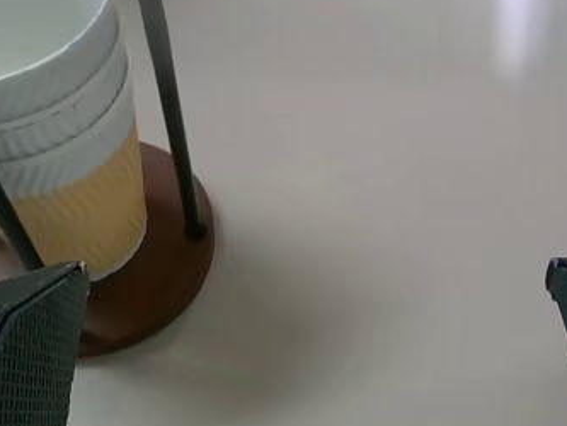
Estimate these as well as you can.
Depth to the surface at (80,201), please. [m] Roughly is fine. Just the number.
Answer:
0.22
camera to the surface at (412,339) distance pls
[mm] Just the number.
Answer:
266
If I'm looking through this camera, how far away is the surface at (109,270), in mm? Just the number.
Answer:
266
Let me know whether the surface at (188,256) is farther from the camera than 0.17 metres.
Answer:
yep
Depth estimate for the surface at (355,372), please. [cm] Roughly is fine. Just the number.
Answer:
26
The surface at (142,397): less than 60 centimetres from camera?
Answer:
yep
